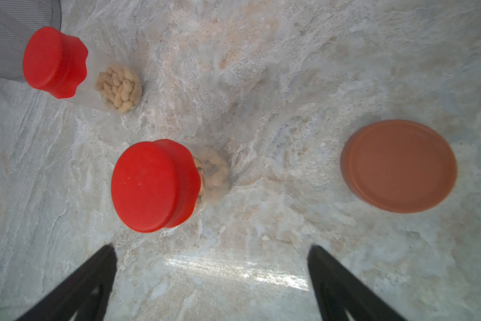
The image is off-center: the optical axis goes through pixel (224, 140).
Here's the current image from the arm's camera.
Give the position of the brown lid in the camera frame (x right, y up, z backward), in centimetres.
17.3, -1.7, -19.0
How many centimetres is the jar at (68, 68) from the camera along each axis? The axes are x right, y up, z backward; give signed x, y, z.
-15.8, 7.3, -21.9
